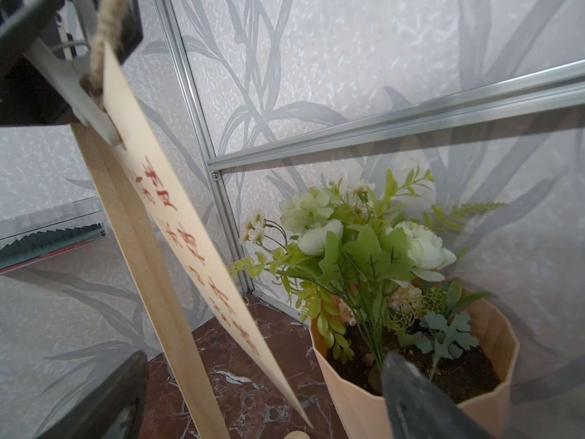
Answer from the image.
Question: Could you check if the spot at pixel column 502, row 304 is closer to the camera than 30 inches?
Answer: yes

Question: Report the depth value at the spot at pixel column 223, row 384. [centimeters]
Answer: about 48.1 centimeters

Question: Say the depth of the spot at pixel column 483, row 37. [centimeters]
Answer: about 26.1 centimeters

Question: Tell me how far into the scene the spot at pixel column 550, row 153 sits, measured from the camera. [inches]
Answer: about 10.2 inches

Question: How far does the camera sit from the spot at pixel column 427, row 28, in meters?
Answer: about 0.286 meters

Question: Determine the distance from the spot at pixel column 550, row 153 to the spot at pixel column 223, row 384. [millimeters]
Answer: about 570 millimeters

